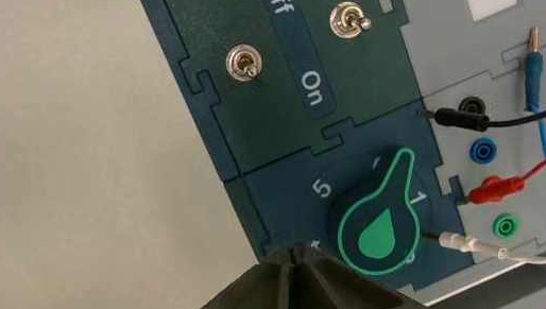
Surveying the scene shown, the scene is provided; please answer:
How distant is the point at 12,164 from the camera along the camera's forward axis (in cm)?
29.3

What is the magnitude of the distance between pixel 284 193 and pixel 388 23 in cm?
9.7

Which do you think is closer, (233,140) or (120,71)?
(233,140)

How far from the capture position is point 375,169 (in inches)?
8.98

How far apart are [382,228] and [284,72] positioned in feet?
0.29

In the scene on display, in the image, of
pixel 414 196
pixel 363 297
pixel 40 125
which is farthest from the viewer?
pixel 40 125

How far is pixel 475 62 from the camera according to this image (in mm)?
230

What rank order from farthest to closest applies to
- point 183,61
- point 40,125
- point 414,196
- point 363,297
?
1. point 40,125
2. point 414,196
3. point 183,61
4. point 363,297

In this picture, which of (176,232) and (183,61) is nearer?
(183,61)

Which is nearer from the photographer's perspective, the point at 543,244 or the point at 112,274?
the point at 543,244

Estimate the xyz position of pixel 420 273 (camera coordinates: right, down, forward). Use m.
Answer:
(0.080, 0.065, 0.244)

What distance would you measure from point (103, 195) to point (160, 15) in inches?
5.76

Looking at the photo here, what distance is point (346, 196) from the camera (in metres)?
0.22

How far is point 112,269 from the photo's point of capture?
31.2 centimetres

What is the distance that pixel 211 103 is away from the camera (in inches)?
8.59

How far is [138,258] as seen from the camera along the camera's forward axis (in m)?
0.31

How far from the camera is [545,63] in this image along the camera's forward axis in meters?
0.23

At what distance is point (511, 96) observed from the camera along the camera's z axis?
235 mm

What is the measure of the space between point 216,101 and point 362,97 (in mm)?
72

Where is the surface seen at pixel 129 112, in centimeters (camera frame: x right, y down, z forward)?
(-9.5, -2.8, 29.7)

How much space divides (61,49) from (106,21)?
0.111ft

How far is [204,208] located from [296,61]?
13.9cm

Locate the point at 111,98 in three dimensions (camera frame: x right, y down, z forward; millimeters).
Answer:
(-106, -36, 294)
